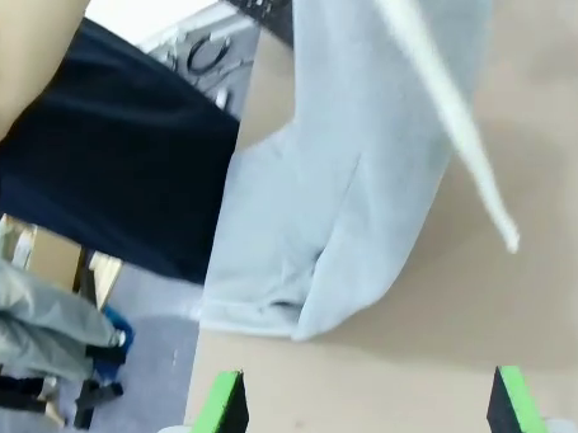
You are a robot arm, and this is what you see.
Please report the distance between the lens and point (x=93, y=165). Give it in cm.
approx. 55.6 cm
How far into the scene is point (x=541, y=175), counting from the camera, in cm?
approx. 42.9 cm
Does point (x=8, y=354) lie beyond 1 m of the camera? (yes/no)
yes
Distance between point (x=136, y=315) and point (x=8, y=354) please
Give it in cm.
approx. 65.0 cm
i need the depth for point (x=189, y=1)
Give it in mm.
approx. 1004 mm
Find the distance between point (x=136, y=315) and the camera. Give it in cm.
approx. 208.0 cm
